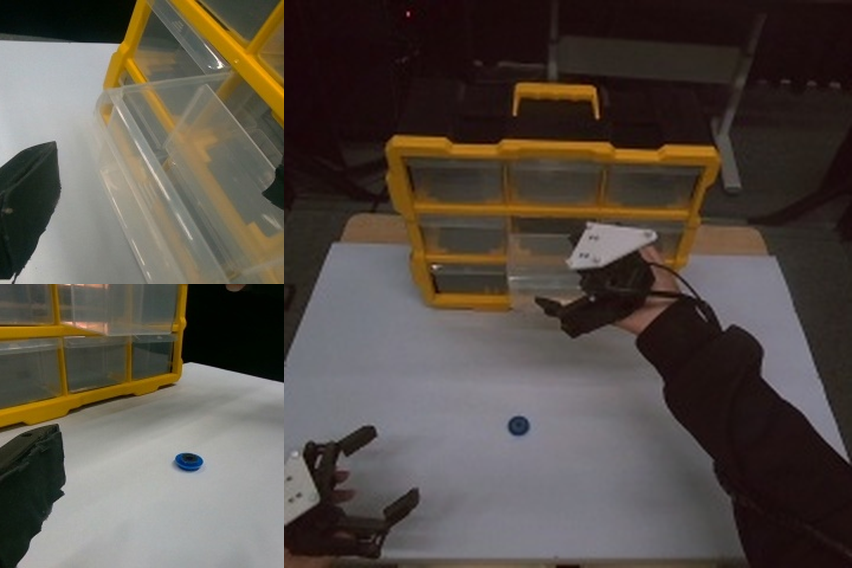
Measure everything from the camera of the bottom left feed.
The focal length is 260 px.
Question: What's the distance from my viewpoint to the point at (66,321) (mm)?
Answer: 344 mm

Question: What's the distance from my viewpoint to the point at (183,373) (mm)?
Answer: 631 mm

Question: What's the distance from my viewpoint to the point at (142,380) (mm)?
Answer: 467 mm

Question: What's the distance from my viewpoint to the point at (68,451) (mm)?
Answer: 287 mm

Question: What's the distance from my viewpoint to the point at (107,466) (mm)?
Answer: 263 mm

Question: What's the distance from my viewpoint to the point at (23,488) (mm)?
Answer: 74 mm

